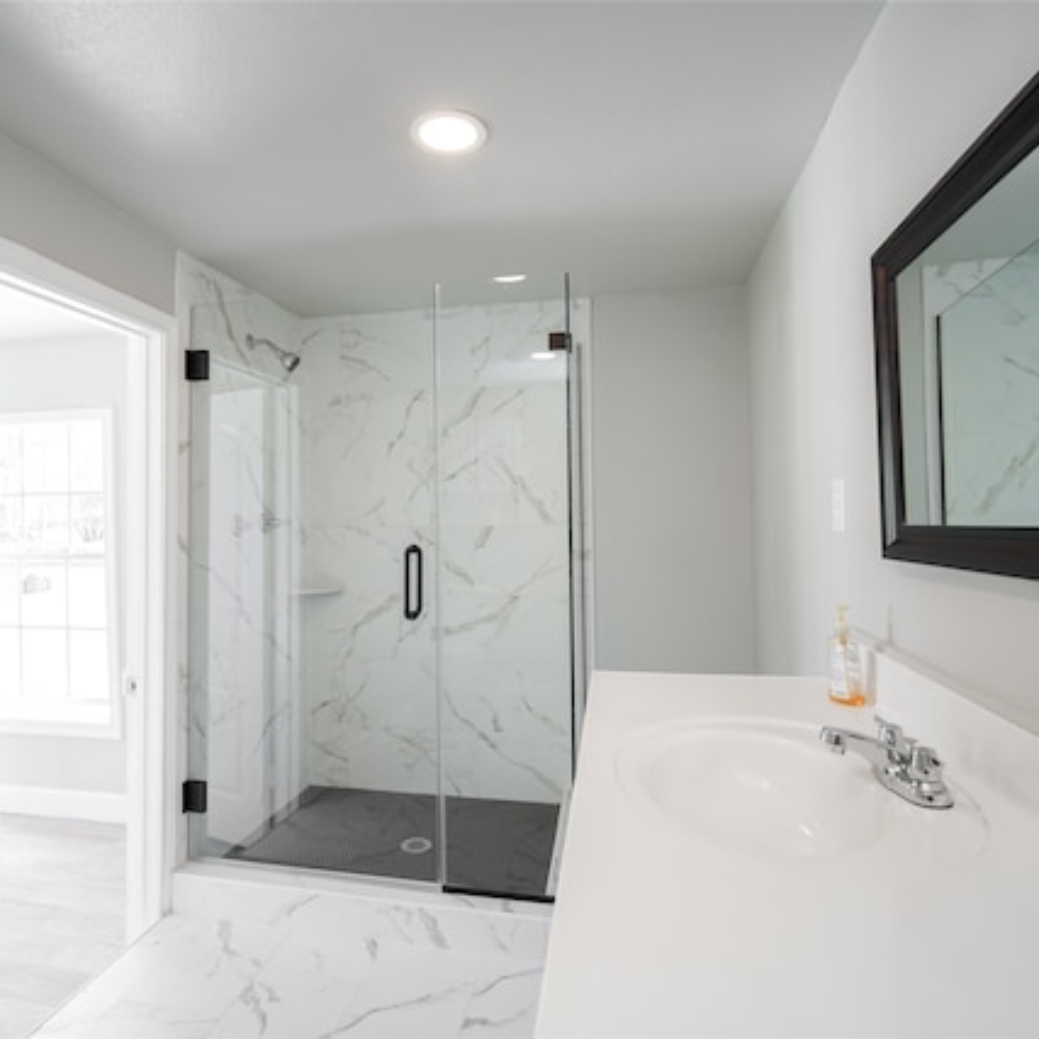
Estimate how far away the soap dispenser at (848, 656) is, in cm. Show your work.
Edge pixels: (846, 605), (846, 706)
True size ≈ 20.4 cm
Size in pixels = 706 - 605 = 101 px
Focal length ≈ 720 px
Depth = focal length · true size / size in pixels = 720 · 20.4 / 101 = 145.4 cm
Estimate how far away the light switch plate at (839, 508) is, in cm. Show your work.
Edge pixels: (838, 478), (838, 533)
True size ≈ 13.6 cm
Size in pixels = 533 - 478 = 55 px
Depth = focal length · true size / size in pixels = 720 · 13.6 / 55 = 178.0 cm
